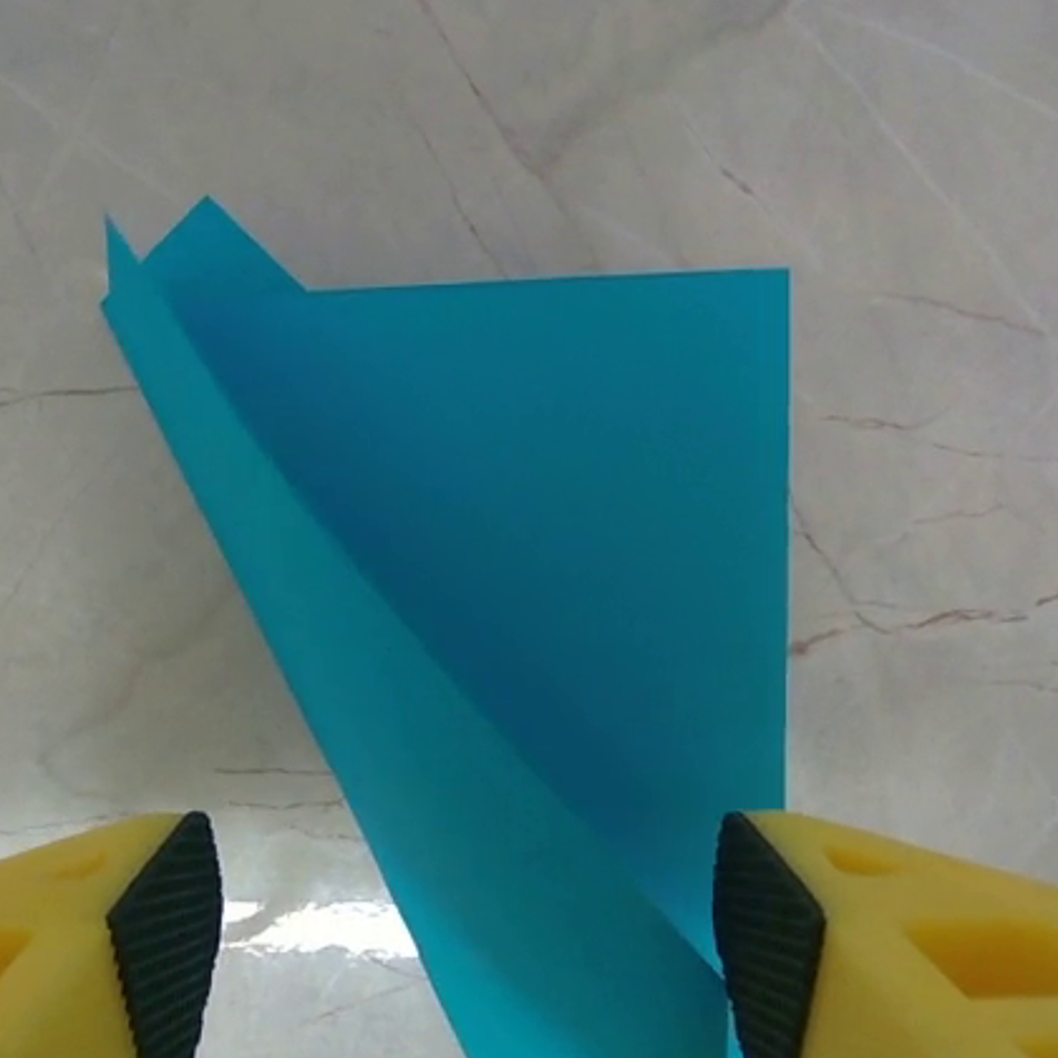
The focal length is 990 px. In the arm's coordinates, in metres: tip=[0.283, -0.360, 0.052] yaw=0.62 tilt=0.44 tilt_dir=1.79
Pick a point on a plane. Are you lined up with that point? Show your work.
Plane: at (522, 563)
Going straight down, the gripper lands at: (417, 757)
Offset right in the image ≈ 0.013 m
Offset up in the image ≈ 0.024 m
Image right, in the arm's axes = (cos(yaw), sin(yaw)) = (cos(0.62), sin(0.62)) = (0.814, 0.581)
Image up, in the arm's axes = (-sin(yaw), cos(yaw)) = (-0.581, 0.814)
Move = offset right × image right + offset up × image up = 0.013 × (0.814, 0.581) + 0.024 × (-0.581, 0.814) = (-0.003, 0.027) m
Goal = tip + move = (0.283, -0.360) + (-0.003, 0.027) = (0.280, -0.333) m
Length of the move = √((-0.003)² + 0.027²) = 0.027 m
Lined up (within 0.02 m)? 0.027 ≥ 0.02, so no
